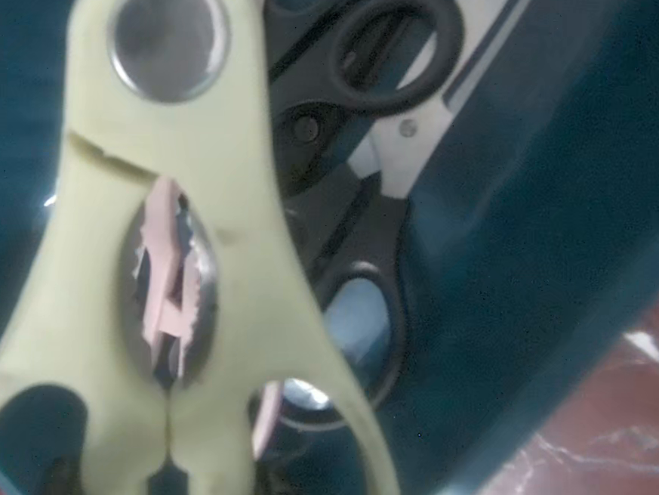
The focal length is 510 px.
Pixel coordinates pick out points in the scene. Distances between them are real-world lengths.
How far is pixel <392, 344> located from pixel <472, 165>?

Best guess: 52 millimeters.

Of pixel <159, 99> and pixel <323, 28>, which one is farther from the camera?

Pixel <323, 28>, by depth.

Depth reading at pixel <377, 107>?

It's roughly 145 millimeters from the lens.

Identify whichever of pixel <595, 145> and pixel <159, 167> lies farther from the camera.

Looks like pixel <595, 145>.

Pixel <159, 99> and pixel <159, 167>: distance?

Best guess: 9 millimeters.

